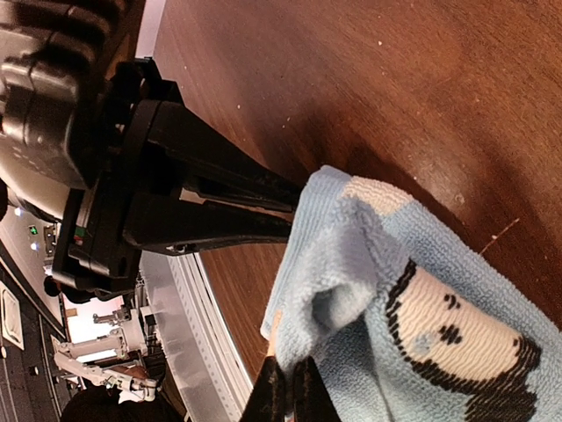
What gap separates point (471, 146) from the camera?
7.9 cm

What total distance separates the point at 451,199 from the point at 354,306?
0.159 ft

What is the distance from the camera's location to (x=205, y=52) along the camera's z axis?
23.4 centimetres

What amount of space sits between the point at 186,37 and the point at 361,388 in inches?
13.39

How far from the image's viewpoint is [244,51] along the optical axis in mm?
181

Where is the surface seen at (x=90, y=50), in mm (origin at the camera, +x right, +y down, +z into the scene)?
(-28, -23, 32)

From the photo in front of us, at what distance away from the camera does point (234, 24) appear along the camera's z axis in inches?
7.48

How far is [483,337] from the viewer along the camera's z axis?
2.38 inches

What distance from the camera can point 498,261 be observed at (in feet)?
0.247

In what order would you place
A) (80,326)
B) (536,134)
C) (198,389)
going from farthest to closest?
(80,326) > (198,389) > (536,134)

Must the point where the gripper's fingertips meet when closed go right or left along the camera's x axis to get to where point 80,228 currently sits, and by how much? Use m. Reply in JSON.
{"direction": "left", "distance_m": 0.077}

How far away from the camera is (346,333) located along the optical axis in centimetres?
8.5

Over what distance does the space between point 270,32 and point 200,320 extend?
0.301 meters

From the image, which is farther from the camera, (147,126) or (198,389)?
(198,389)

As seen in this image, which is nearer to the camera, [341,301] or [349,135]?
[341,301]

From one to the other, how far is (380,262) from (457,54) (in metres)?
0.071

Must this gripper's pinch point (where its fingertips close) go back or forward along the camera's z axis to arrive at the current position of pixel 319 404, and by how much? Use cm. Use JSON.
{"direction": "back", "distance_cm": 3.0}

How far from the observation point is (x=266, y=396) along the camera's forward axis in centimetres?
6.6

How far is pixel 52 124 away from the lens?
0.105 ft

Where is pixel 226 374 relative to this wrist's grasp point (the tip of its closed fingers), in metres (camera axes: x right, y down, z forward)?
(-0.066, 0.129, 0.199)

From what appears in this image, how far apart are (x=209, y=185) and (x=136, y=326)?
3.238ft

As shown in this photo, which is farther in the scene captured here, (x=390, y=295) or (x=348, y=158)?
(x=348, y=158)

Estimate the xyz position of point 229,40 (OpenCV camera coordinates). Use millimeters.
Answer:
(-42, -126, 196)

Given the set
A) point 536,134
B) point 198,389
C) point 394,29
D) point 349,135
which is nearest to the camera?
point 536,134

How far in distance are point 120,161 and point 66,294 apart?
110.87 inches

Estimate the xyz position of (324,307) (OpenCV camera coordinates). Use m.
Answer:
(0.011, 0.026, 0.077)

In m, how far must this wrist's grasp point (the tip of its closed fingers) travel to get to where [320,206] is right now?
0.059
